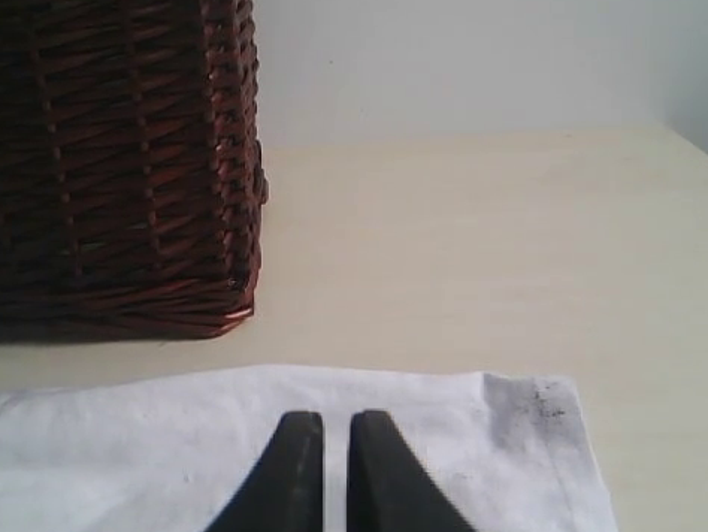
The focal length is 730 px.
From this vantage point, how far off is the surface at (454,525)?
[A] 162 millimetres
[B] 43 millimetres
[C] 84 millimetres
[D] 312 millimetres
C
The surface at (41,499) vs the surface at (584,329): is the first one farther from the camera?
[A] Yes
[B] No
B
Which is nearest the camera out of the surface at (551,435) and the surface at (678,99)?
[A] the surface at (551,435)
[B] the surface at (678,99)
A
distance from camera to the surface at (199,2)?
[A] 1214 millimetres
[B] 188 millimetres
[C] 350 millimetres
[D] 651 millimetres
C
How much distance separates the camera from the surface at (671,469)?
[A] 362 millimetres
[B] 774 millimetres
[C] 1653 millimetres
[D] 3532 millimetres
A
